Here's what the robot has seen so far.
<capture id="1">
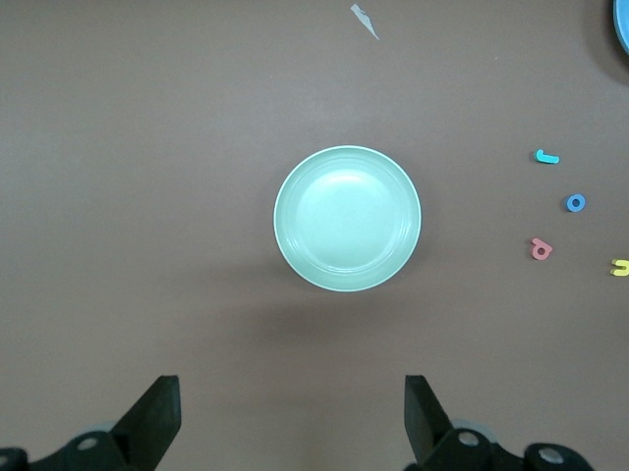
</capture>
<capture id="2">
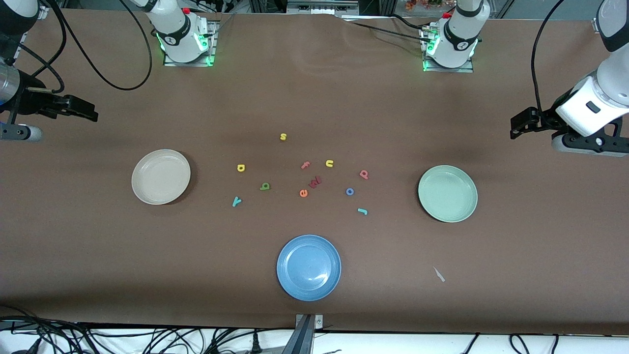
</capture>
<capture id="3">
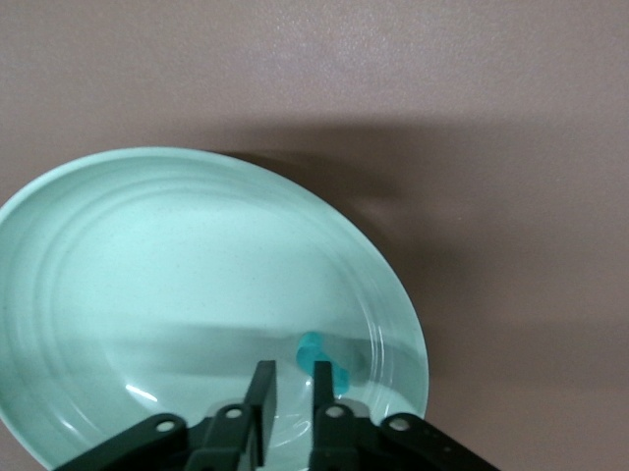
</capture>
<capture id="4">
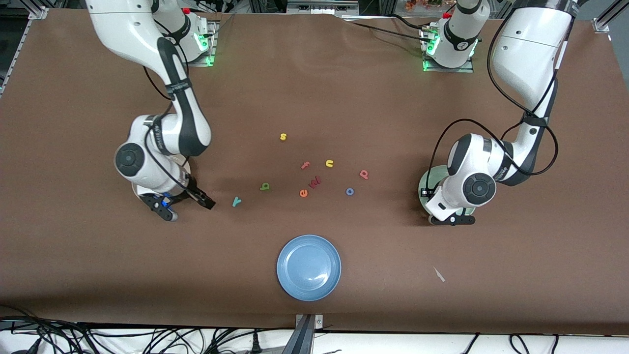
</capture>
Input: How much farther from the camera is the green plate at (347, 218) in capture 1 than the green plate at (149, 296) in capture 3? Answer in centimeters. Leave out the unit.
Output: 35.7
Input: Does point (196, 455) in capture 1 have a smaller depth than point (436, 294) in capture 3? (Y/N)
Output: N.
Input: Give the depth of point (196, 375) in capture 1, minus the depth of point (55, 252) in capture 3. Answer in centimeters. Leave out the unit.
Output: 40.6
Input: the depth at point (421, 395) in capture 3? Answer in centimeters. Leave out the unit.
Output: 15.2
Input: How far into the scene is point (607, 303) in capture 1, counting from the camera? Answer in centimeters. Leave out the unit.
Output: 55.7
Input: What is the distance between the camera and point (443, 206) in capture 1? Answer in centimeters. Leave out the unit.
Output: 53.4
